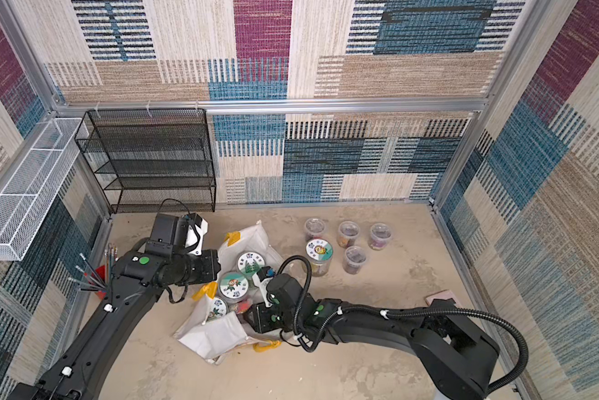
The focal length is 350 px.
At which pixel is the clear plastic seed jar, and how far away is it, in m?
(316, 226), 1.101 m
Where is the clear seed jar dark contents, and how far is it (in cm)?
(380, 233), 107.6 cm
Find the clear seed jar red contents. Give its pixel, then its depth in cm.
(348, 229), 108.6 cm
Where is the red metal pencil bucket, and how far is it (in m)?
(100, 271), 0.935 m
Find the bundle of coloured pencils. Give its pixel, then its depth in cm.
(111, 252), 91.0 cm
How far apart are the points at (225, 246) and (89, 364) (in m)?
0.44
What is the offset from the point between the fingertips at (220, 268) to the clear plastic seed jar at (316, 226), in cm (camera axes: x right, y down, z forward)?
27.1, -10.9, 30.0
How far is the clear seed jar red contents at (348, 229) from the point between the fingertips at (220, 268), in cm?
47.8
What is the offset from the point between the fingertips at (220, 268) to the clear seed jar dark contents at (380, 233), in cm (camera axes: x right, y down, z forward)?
46.7, -8.6, 27.5
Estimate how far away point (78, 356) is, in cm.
43.7
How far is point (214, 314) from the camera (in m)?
0.87
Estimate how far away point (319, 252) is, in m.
0.99
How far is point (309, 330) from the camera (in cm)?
66.5
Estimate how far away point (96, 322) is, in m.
0.48
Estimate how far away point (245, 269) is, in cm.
95.5
